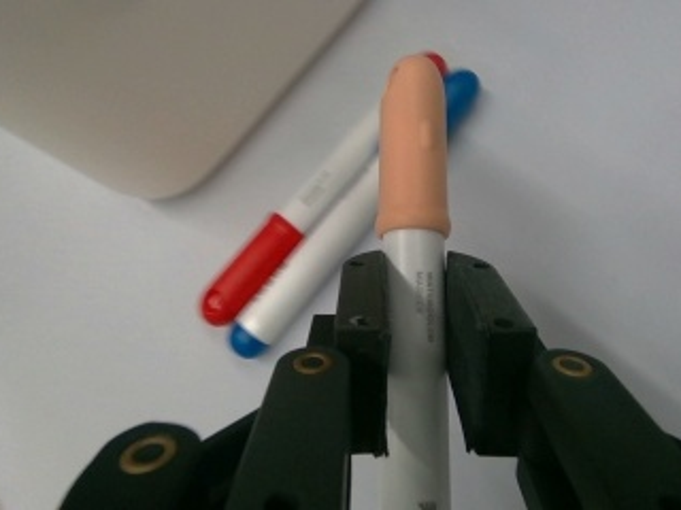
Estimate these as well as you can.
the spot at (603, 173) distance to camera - 15.5 centimetres.
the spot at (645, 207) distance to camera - 14.7 centimetres.
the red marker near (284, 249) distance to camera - 16.9 centimetres.
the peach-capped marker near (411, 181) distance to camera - 9.8 centimetres.
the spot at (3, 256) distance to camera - 22.7 centimetres.
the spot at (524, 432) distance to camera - 7.2 centimetres.
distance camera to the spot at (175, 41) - 15.0 centimetres.
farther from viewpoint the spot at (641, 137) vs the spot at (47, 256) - The spot at (47, 256).
